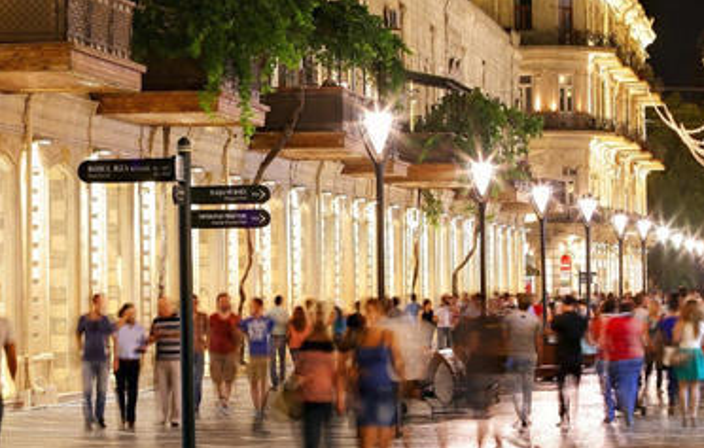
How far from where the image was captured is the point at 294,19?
3832 centimetres

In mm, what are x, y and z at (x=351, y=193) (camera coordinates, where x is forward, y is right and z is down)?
(60097, -25, -772)

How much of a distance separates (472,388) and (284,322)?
44.5ft

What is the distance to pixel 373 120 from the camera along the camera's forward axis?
33071mm

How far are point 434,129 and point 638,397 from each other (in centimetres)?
3046

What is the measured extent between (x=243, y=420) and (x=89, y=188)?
781cm

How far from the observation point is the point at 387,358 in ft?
65.1

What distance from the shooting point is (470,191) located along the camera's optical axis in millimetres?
70221

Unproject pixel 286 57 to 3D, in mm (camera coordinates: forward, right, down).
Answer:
(38465, -1067, -2721)

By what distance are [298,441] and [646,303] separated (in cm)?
1475

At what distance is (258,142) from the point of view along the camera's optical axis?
46.6m

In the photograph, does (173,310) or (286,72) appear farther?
(286,72)

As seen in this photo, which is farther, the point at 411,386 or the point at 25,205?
the point at 25,205

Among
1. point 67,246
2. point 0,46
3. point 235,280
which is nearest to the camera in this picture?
point 0,46

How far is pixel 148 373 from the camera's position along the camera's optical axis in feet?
136

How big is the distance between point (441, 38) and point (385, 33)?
30640mm

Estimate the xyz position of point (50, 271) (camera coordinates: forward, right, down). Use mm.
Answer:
(35711, -4573, 717)

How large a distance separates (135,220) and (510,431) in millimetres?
13153

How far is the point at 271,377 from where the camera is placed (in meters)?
37.9

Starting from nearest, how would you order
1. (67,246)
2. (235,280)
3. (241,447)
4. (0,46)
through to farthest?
(241,447)
(0,46)
(67,246)
(235,280)

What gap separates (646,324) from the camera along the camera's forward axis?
3801cm

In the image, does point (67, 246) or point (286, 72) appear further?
point (286, 72)

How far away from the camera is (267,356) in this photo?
33.0 meters
